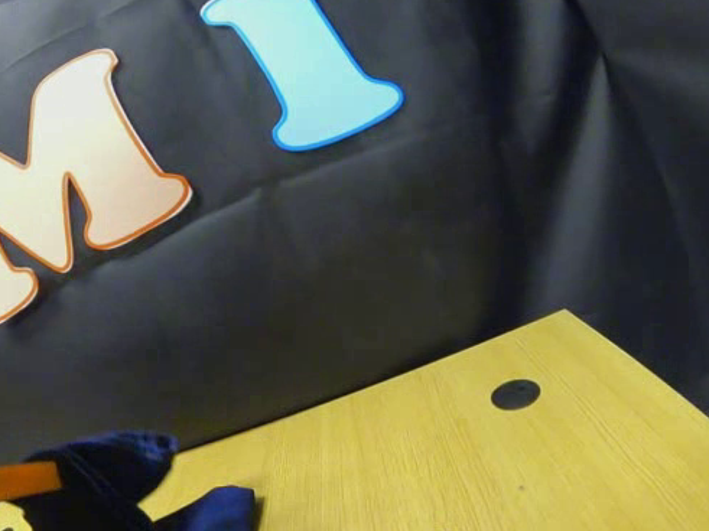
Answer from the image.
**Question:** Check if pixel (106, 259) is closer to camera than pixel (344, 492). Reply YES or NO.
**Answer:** NO

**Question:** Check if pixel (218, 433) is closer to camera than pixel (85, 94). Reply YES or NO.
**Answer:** NO

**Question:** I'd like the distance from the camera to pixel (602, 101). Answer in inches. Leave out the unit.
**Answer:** 24.2

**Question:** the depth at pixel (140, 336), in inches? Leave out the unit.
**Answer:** 24.1

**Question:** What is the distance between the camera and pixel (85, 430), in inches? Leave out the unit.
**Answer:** 24.1

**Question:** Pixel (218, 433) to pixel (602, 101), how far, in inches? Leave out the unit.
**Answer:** 33.3

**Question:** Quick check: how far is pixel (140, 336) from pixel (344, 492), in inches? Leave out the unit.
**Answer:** 14.9

